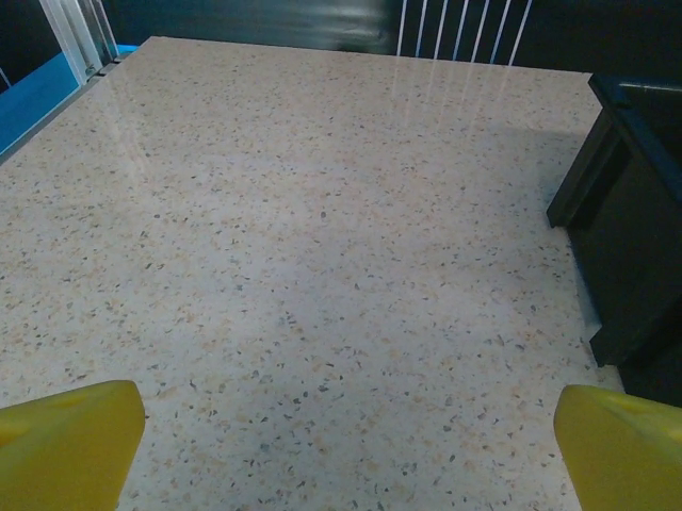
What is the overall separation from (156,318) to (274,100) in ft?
0.716

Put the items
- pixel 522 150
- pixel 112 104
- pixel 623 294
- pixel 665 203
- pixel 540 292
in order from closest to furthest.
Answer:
pixel 665 203
pixel 623 294
pixel 540 292
pixel 522 150
pixel 112 104

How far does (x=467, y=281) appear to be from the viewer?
8.66 inches

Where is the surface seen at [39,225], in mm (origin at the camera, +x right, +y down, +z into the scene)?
(-175, -17, 238)

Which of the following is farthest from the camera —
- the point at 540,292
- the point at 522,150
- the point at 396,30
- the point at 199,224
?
the point at 396,30

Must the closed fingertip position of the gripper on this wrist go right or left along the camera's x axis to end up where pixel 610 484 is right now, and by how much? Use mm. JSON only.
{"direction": "right", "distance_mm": 48}

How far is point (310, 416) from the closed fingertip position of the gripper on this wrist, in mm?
83

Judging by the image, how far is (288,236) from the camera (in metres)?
0.238

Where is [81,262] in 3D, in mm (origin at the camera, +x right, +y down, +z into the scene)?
(-139, 4, 220)

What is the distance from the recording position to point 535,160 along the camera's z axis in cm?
29.8

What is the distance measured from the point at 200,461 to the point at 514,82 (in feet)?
1.285

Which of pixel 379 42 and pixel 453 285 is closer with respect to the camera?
pixel 453 285

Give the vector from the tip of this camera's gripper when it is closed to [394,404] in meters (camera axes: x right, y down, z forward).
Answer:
(0.021, 0.028, 0.081)

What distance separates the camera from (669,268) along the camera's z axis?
149 mm

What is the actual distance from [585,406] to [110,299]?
0.205 metres

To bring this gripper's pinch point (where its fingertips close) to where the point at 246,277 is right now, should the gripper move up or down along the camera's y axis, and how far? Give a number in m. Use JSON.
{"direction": "up", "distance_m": 0.023}

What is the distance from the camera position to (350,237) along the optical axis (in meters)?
0.239

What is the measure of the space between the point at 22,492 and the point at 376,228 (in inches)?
7.94

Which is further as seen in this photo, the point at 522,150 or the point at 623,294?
the point at 522,150

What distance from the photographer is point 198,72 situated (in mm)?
375

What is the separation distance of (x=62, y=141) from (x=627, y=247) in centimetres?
35.6

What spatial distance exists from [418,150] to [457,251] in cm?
10.0

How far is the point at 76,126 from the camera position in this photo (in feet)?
1.015

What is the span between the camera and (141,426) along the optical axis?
0.314 feet

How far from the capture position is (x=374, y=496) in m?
0.150

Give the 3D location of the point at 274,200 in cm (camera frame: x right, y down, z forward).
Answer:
(-4.1, -3.4, 25.9)

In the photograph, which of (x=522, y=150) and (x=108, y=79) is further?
(x=108, y=79)
